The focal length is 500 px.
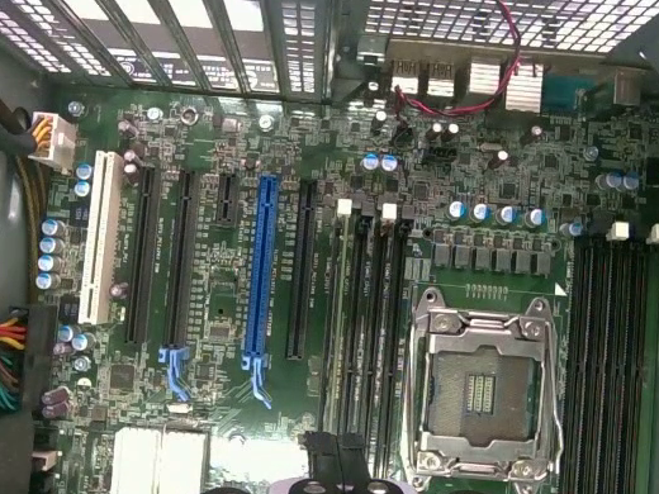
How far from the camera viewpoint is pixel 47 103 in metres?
0.257

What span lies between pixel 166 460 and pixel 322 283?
0.119 m

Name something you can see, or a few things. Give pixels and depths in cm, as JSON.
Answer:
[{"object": "socket", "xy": [479, 392], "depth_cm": 25.3}]

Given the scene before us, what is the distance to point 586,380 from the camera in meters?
0.257

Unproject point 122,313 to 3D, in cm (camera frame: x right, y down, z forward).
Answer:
(-10.7, 3.4, 25.1)

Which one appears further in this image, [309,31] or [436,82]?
[436,82]

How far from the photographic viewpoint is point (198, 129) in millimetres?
261

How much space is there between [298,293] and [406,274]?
2.21 inches

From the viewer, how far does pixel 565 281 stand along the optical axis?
0.859 ft

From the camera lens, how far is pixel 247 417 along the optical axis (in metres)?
0.249

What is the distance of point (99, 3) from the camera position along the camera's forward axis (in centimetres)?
18.3

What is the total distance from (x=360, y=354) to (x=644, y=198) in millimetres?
170

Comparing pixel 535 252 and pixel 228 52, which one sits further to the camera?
pixel 535 252

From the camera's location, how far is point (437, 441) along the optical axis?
249 mm

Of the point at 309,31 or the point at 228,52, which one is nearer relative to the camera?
the point at 309,31

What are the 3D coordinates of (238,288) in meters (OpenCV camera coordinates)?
(-0.047, 0.021, 0.255)

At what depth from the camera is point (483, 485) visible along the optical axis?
0.250 m

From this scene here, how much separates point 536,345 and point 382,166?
11.8 cm
